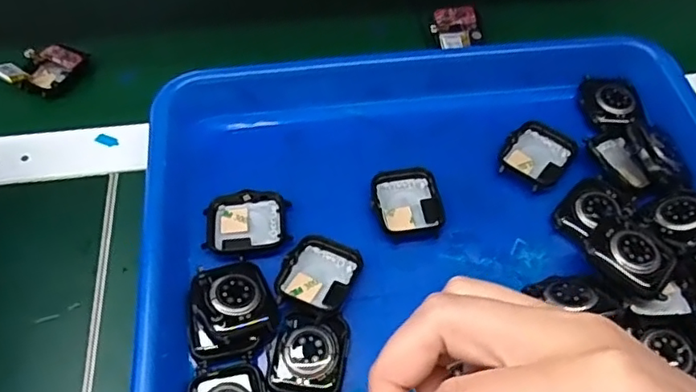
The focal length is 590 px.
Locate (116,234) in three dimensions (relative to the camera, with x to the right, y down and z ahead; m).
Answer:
(-0.138, 0.023, 0.349)

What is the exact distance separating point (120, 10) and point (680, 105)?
258.2 cm

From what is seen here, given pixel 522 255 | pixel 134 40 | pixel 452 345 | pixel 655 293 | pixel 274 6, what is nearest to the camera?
pixel 452 345

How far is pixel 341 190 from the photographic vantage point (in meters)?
0.339

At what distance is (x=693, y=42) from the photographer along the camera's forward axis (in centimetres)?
106.5

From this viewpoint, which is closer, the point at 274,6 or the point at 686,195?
the point at 686,195

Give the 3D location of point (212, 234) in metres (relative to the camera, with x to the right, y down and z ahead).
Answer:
(-0.074, 0.021, 0.321)

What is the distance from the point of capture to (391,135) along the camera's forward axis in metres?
0.362

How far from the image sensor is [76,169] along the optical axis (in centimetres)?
37.7

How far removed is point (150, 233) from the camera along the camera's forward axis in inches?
11.94

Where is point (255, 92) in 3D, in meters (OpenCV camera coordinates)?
(-0.059, -0.066, 0.374)

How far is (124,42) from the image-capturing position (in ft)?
7.951

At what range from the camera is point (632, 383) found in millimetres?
155

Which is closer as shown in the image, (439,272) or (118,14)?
(439,272)

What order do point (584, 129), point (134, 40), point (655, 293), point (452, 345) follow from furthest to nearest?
point (134, 40)
point (584, 129)
point (655, 293)
point (452, 345)

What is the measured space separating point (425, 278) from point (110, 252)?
0.599ft

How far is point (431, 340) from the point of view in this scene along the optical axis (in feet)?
0.601

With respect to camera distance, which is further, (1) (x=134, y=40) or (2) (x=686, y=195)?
(1) (x=134, y=40)

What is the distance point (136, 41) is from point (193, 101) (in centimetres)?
227.0

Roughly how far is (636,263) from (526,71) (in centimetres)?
15.5

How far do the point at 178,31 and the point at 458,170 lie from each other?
2.374 metres

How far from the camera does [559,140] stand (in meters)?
0.362

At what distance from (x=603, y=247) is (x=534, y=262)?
37 millimetres
